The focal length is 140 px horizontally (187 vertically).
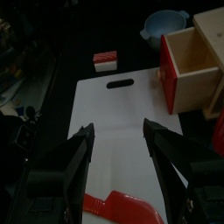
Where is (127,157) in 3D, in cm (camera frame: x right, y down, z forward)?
(3.1, 7.2, 29.3)

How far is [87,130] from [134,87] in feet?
0.930

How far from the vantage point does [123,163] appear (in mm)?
288

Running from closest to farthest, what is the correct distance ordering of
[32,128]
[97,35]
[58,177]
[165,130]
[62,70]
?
1. [58,177]
2. [165,130]
3. [32,128]
4. [62,70]
5. [97,35]

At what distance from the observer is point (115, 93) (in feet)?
1.267

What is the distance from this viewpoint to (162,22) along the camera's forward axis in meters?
0.458

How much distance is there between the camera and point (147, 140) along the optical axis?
13.4 centimetres

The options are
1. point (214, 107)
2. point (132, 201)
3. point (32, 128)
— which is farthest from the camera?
point (32, 128)

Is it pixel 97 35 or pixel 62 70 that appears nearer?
pixel 62 70

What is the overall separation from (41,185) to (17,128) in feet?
0.956

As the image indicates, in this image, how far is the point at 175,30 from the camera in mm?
438

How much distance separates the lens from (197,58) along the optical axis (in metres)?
0.358

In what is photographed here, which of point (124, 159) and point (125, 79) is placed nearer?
point (124, 159)

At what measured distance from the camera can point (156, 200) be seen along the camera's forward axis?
245 mm

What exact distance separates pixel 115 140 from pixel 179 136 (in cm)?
22.5

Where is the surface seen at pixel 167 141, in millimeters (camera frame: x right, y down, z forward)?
(38, 15, 95)

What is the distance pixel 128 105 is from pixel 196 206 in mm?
293

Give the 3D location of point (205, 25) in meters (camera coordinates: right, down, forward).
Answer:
(0.199, -0.140, 0.292)

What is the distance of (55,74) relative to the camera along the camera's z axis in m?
0.478

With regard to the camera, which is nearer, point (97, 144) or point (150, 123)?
point (150, 123)

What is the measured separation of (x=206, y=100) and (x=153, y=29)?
0.865 ft

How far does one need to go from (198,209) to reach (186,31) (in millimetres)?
338

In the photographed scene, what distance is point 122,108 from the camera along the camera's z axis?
14.00 inches
